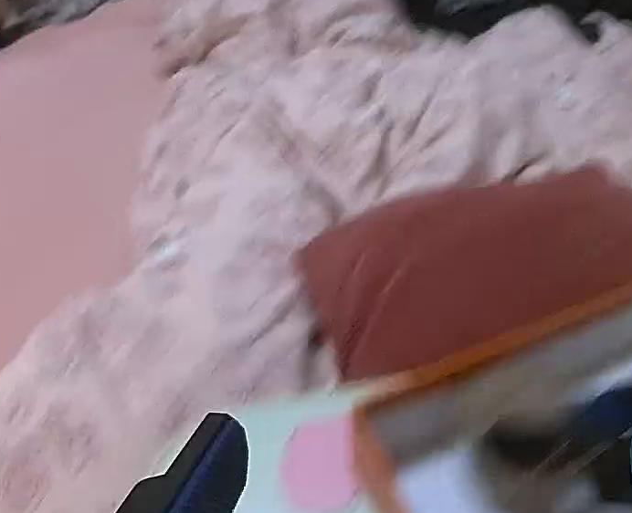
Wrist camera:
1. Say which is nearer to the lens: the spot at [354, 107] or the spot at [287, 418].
The spot at [287, 418]
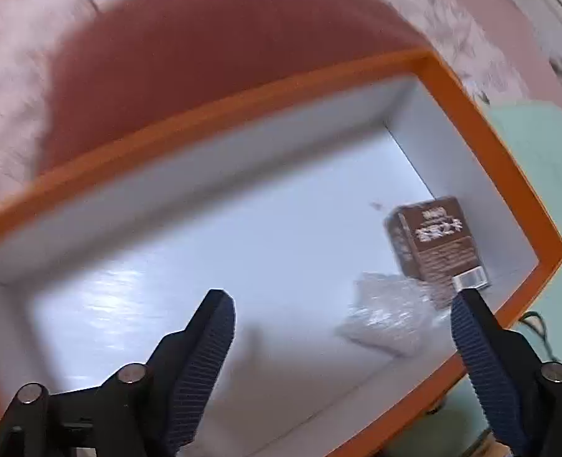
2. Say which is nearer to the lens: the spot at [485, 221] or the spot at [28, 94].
The spot at [485, 221]
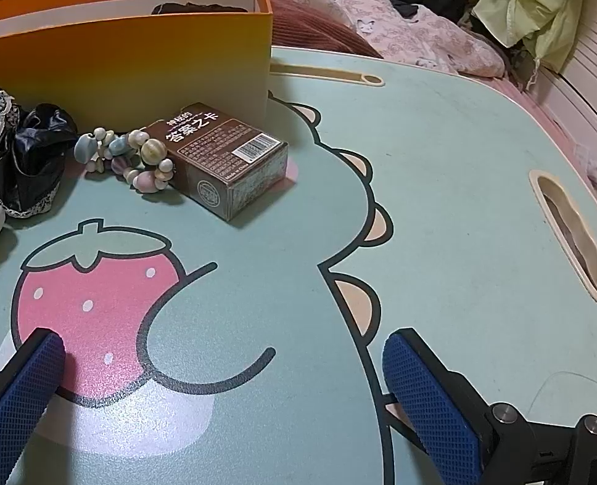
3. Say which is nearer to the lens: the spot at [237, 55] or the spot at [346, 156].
The spot at [237, 55]
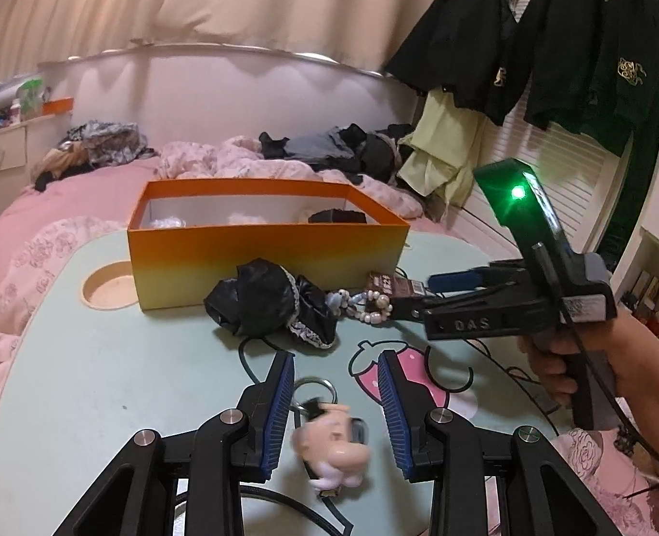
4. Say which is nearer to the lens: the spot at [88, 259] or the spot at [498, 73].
The spot at [88, 259]
